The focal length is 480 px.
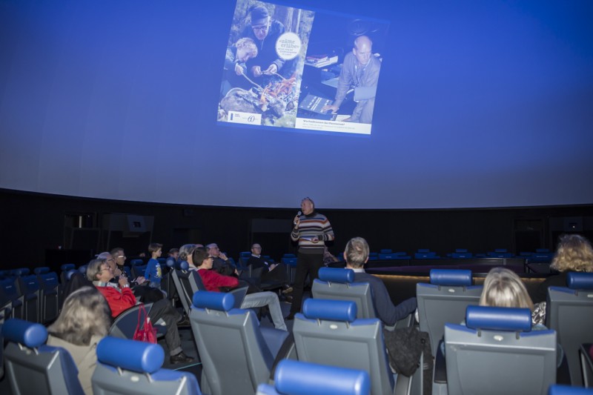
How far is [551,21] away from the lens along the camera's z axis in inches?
424

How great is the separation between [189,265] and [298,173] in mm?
7421

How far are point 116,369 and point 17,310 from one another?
3.91m

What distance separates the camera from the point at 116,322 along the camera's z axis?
3.55 metres

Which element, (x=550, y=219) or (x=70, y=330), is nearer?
(x=70, y=330)

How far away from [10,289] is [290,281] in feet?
19.5

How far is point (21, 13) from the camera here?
7.78 meters

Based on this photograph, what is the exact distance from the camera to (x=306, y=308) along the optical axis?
8.50 ft

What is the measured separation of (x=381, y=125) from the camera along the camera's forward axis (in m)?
12.6

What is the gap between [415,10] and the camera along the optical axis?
10.9 metres

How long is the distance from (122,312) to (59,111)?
6.80 m

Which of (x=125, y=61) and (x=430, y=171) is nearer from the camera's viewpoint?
(x=125, y=61)

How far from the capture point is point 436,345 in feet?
12.9

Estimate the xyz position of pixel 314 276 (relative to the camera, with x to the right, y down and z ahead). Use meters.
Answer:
(0.23, 1.01, 6.10)

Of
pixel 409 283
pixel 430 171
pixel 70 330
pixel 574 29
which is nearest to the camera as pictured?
pixel 70 330

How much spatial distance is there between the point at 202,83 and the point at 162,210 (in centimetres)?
334

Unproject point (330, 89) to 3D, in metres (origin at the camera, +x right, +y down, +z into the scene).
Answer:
(0.78, -2.50, 11.05)

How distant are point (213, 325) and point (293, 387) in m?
1.51

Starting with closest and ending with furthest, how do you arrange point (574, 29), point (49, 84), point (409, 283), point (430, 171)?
point (409, 283) → point (49, 84) → point (574, 29) → point (430, 171)

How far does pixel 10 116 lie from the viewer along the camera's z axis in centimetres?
817

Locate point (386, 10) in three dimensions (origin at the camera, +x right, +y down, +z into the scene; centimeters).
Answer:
(205, -426, 1088)

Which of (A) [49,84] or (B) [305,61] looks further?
(B) [305,61]

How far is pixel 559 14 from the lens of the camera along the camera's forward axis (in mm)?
10664
